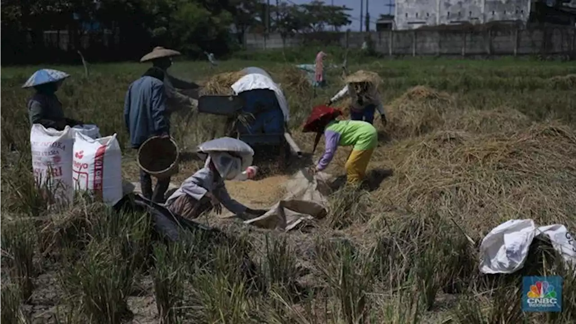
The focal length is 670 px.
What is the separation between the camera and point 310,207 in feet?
18.4

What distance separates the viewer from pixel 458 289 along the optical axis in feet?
13.3

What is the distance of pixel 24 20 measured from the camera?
30.8 metres

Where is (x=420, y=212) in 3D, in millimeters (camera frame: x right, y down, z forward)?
(966, 367, 4930)

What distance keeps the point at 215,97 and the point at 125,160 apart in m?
1.25

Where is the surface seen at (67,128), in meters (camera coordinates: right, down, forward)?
(-1.72, -0.26, 5.25)

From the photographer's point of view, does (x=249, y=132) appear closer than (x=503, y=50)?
Yes

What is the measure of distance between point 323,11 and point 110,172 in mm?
65128

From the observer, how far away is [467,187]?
564cm

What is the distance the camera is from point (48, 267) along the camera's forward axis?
4289mm

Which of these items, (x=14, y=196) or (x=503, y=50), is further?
(x=503, y=50)

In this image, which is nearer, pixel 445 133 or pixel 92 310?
pixel 92 310

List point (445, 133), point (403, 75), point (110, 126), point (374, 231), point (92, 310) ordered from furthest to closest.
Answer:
point (403, 75) > point (110, 126) > point (445, 133) > point (374, 231) > point (92, 310)

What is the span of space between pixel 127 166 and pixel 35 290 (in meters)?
3.64

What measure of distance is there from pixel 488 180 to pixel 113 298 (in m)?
3.46

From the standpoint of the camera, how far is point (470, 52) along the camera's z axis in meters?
34.3

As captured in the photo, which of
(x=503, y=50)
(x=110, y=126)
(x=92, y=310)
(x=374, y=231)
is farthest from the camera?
(x=503, y=50)

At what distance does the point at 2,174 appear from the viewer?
19.0 ft

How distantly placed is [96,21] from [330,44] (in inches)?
560

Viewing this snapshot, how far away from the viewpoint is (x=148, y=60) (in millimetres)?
6371

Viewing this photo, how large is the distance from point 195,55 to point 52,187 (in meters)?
31.0

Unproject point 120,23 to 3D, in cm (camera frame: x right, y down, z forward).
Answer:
(-861, -715, 3472)

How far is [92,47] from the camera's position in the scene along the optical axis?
113 ft
